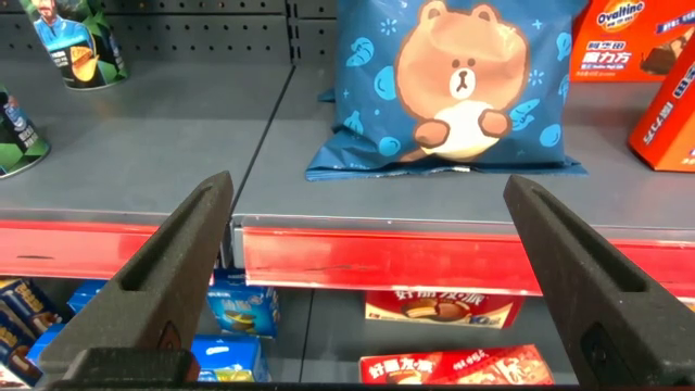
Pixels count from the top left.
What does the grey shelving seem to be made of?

Painted metal

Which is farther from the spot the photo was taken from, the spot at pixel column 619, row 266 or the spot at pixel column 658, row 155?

the spot at pixel column 658, row 155

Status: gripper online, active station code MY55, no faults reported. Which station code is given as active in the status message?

MY55

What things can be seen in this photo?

Shelves, a bear-print bag, cans, red and blue snack packages, orange-red boxes, gripper fingers

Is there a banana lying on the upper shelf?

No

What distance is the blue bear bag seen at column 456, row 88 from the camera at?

22.7 centimetres

